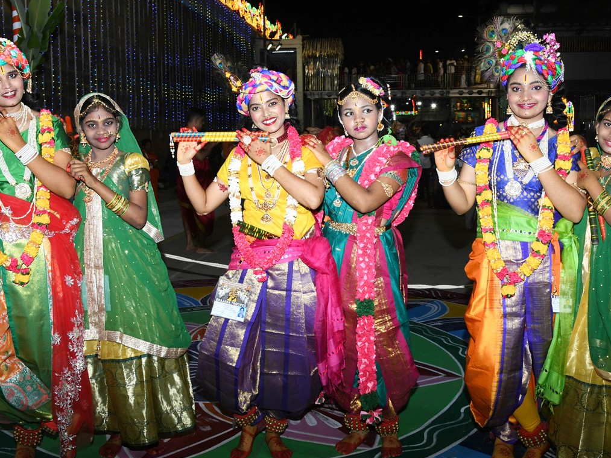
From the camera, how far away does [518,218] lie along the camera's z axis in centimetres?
308

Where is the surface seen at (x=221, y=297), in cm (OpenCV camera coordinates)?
(-42, 34, 321)

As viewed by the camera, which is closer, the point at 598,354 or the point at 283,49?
the point at 598,354

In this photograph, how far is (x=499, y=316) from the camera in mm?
3065

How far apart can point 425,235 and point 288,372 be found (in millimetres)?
7643

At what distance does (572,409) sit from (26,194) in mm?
2772

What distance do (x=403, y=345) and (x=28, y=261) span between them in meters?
1.92

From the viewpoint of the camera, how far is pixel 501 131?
2996mm

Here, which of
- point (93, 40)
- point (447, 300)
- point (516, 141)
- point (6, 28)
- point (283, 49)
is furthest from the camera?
point (283, 49)

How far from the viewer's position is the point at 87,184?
305 centimetres

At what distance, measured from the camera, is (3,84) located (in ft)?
10.0

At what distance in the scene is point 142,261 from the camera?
3287 millimetres

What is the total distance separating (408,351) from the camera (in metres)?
3.40

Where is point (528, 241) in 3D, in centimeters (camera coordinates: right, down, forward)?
(104, 6, 306)

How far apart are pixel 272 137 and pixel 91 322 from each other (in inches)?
52.2

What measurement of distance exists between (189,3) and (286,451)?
1907 centimetres

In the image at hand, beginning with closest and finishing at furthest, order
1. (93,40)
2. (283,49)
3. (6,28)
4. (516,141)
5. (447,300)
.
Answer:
(516,141)
(447,300)
(6,28)
(93,40)
(283,49)

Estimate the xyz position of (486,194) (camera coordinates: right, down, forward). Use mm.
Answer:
(866, -166, 3143)

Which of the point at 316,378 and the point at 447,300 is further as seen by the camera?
the point at 447,300

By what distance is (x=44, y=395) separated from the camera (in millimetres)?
3150

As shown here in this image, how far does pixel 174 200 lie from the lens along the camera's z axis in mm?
16137

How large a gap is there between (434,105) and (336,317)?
32.7 meters

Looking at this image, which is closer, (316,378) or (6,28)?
(316,378)
